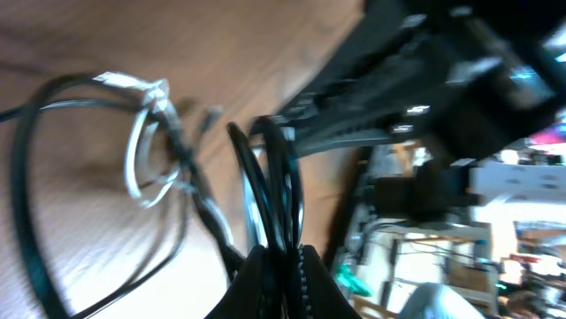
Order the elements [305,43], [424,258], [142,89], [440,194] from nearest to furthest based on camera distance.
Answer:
[142,89] < [440,194] < [305,43] < [424,258]

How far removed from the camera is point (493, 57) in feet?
0.318

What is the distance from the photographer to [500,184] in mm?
317

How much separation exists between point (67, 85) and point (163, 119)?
68mm

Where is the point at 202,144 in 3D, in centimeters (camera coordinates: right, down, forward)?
(-7.7, -1.4, 26.7)

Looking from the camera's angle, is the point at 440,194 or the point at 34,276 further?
the point at 440,194

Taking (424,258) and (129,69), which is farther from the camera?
(424,258)

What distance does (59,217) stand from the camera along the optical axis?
0.183m

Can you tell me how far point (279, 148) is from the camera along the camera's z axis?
0.105 m

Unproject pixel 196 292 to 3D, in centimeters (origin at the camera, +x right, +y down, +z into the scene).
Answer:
(-7.7, 11.6, 24.9)

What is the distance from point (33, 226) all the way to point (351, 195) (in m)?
0.373

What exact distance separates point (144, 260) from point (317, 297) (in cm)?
20.1

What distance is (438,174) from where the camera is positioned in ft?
1.171

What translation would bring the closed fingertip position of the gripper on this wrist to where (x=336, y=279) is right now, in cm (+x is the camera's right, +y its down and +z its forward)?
(6.8, 12.3, 28.2)

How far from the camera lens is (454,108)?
125 mm

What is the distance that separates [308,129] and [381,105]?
2.9cm

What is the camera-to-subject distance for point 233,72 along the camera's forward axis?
304 mm

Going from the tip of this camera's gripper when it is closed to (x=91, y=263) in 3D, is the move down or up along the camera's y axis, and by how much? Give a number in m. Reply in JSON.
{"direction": "down", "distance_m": 0.037}

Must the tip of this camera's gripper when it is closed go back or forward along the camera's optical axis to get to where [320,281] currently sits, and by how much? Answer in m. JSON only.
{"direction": "back", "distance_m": 0.026}

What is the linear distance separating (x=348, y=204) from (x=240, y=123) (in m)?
0.219

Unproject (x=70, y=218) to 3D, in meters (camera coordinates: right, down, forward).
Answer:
(-0.142, 0.038, 0.188)

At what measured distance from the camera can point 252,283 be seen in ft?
0.223

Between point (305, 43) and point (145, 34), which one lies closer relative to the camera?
point (145, 34)

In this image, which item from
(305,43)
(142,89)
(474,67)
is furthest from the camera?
(305,43)

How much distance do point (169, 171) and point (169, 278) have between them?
87 millimetres

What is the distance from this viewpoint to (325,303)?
0.198 ft

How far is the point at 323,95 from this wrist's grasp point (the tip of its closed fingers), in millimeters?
64
